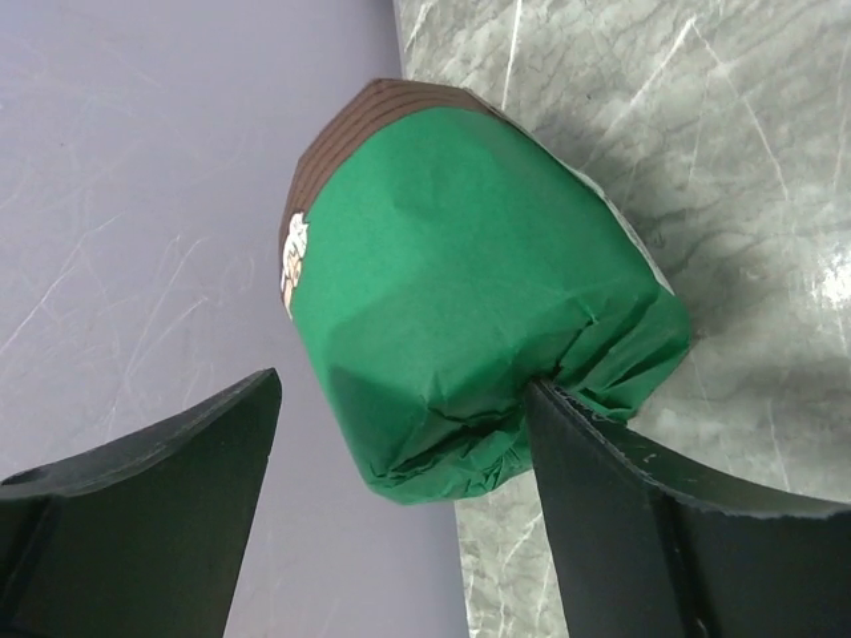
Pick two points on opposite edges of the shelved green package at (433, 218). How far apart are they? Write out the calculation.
Real size: about 10.5 cm
Opposite edges: (366, 88), (522, 391)
Size in pixels = sqrt((522 - 366)^2 + (391 - 88)^2) = 341 px
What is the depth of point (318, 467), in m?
0.284
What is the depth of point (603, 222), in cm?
14.1
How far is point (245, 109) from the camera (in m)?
0.283
